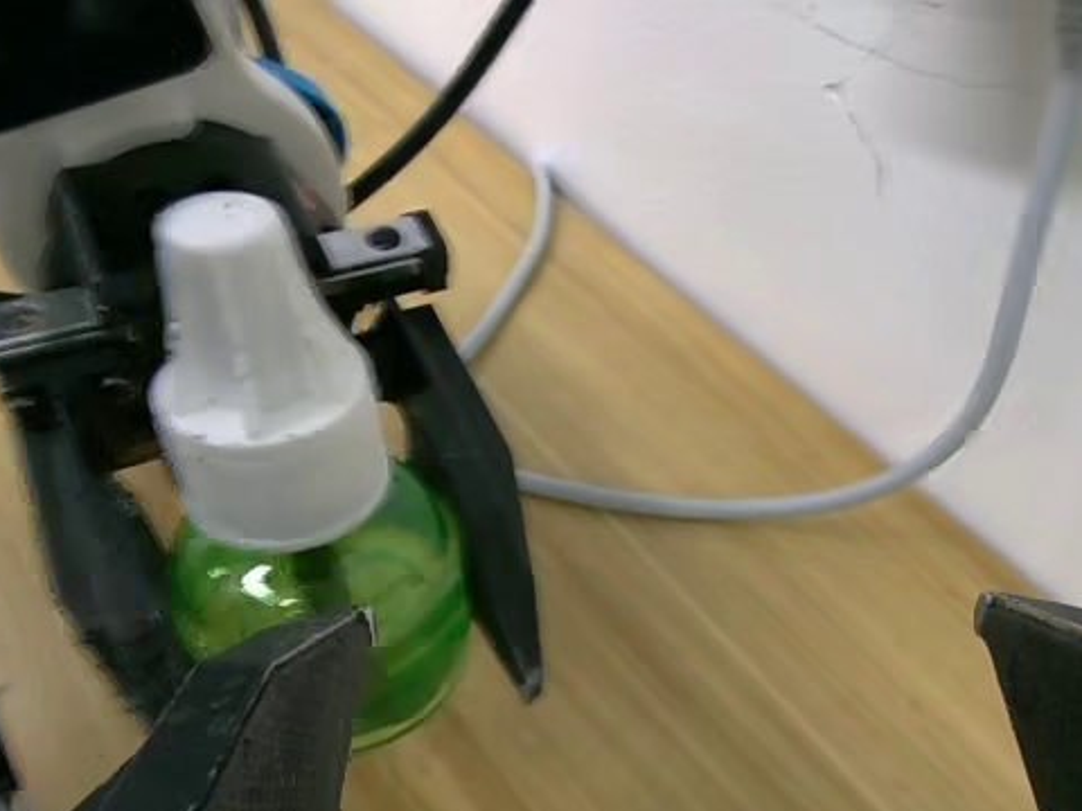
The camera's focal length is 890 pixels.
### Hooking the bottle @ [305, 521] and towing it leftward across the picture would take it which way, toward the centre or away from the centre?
away from the centre

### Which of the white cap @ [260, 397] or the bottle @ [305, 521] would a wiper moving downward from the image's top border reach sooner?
the white cap

